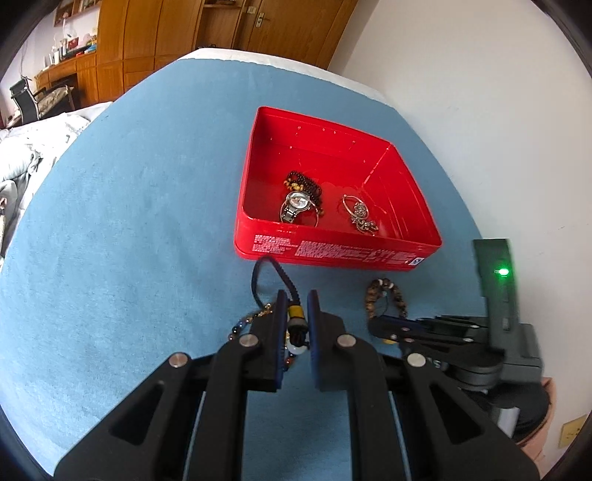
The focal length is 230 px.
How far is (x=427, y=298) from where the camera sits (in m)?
0.274

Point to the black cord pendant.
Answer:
(296, 315)

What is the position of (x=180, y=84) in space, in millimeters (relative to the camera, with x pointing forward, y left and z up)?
(415, 300, 405)

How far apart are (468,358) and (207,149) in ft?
1.254

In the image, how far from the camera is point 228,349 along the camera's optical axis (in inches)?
2.79

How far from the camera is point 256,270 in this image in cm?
22.3

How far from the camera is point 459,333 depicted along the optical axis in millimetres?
161

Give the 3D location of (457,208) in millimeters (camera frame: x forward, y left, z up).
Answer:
(471, -403, 90)

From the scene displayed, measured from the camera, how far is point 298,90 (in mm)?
554

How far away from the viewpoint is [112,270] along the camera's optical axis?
17.2 cm

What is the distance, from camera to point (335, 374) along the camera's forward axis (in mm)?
66

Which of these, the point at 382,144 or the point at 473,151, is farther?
the point at 473,151

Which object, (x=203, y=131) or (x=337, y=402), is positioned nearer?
(x=337, y=402)

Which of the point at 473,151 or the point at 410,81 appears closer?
the point at 473,151

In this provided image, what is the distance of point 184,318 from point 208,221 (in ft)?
0.358

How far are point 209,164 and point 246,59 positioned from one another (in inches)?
28.33

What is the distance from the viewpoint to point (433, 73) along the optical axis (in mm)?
642

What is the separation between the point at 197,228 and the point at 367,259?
18.9 centimetres
